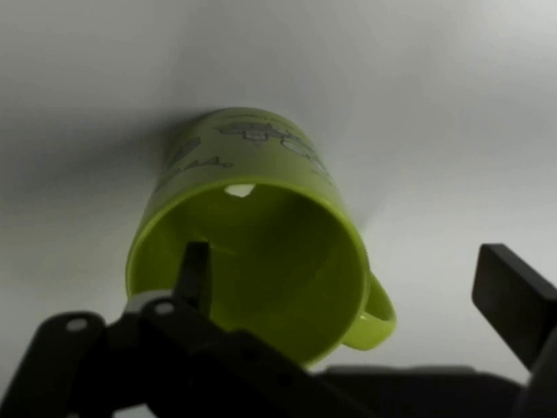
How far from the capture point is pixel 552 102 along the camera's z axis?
0.823 ft

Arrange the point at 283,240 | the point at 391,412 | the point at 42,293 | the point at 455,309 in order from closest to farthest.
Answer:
the point at 391,412 < the point at 283,240 < the point at 42,293 < the point at 455,309

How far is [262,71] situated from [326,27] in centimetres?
3.6

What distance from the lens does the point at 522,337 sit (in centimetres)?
13.7

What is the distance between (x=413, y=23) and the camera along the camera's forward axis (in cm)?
22.9

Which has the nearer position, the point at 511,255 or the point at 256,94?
the point at 511,255

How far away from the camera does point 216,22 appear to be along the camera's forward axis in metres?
0.22

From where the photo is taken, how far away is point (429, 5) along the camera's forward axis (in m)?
0.23

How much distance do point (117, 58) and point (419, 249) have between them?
0.19 metres

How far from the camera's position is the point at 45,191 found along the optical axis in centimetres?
25.3

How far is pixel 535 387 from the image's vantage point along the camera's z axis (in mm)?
85

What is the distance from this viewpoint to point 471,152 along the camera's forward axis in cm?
25.9

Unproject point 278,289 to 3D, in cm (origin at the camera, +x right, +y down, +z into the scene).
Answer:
(0.0, 3.8, 23.4)

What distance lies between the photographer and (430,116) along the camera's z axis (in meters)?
0.25

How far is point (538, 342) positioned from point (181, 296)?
92 millimetres

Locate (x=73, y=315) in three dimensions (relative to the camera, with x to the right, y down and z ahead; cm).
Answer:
(-4.5, 2.4, 10.7)

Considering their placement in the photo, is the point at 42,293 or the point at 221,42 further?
the point at 42,293

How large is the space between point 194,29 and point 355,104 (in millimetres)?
84

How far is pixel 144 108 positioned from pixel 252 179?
10.6 cm

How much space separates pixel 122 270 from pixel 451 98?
197 millimetres

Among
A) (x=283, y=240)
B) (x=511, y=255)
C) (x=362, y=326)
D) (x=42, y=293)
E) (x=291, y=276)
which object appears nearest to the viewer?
(x=511, y=255)

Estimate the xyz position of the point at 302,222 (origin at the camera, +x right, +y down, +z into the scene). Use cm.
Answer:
(1.2, 0.7, 25.1)

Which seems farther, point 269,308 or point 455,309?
point 455,309
